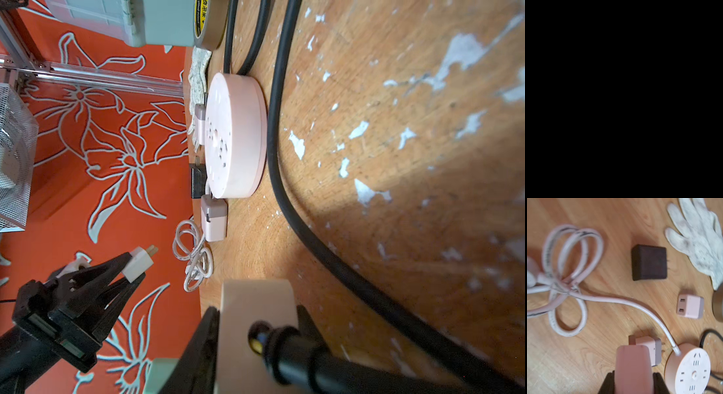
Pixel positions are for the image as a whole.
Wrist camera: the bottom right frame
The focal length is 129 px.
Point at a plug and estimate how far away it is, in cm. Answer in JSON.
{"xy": [632, 366], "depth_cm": 8.3}
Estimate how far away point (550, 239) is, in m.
0.108
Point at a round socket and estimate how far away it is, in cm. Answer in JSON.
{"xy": [688, 372], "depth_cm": 23.9}
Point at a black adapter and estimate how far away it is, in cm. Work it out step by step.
Position in the image: (649, 262)
Edge pixels: (631, 262), (667, 261)
Apparent span = √((667 − 631)² + (262 − 261)²) = 36 px
True span ≈ 5.5 cm
Depth = focal length × true span ÷ apparent span = 129 × 5.5 ÷ 36 = 19.7 cm
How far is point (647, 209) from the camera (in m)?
0.208
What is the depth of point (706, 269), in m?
0.272
